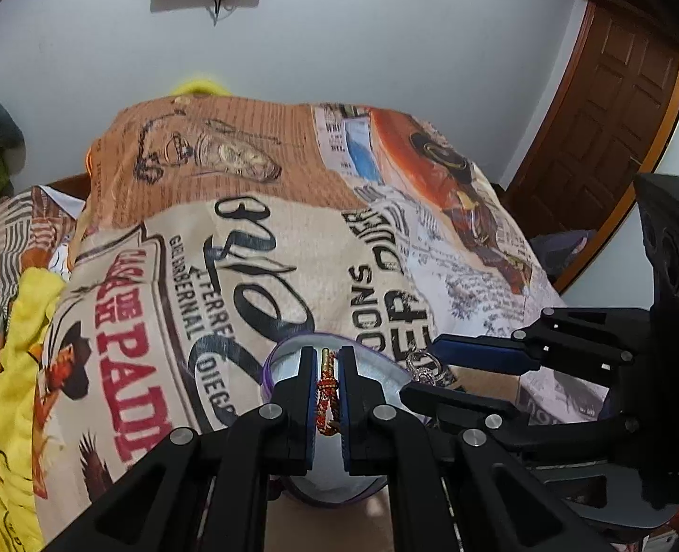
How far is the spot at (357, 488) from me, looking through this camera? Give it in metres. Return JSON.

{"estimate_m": 0.119}

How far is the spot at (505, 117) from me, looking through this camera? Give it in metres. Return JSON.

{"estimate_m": 1.496}

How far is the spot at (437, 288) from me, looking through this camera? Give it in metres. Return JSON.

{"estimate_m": 0.273}

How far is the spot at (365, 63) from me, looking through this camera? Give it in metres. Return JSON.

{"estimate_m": 1.042}

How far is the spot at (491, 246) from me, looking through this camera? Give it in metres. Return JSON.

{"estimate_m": 0.478}

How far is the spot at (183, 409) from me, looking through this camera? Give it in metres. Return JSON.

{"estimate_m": 0.137}

